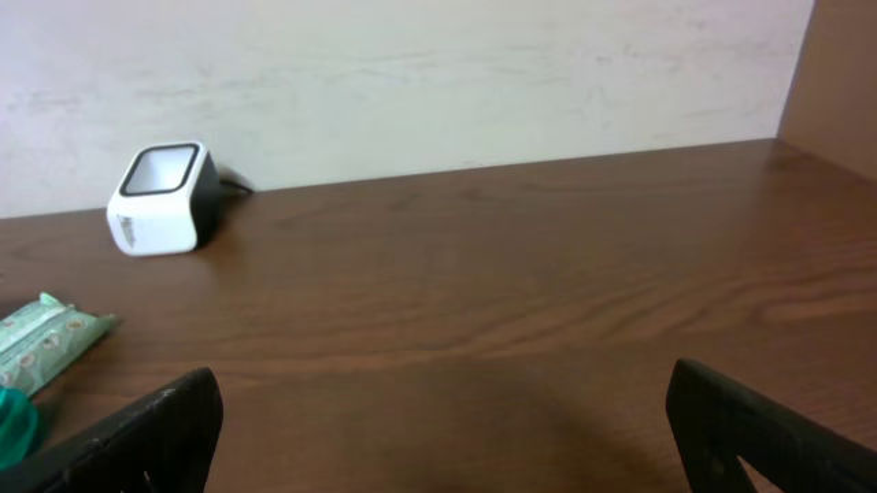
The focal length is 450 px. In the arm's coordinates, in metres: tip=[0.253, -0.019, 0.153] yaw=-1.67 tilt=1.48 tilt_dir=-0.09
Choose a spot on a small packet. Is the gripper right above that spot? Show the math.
Small packet: at (50, 333)
Where the gripper would land: below the picture
Error right in the picture ≈ -0.308 m
Error up in the picture ≈ 0.189 m
Picture right, in the arm's axes = (cos(yaw), sin(yaw)) = (cos(-1.67), sin(-1.67)) = (-0.099, -0.995)
Picture up, in the arm's axes = (-sin(yaw), cos(yaw)) = (0.995, -0.099)
Move = error right × picture right + error up × picture up = -0.308 × (-0.099, -0.995) + 0.189 × (0.995, -0.099) = (0.219, 0.288) m
New position = tip + move = (0.253, -0.019) + (0.219, 0.288) = (0.472, 0.269) m
Distance to move = √(0.219² + 0.288²) = 0.362 m
Lined up (within 0.02 m)? 0.362 ≥ 0.02, so no
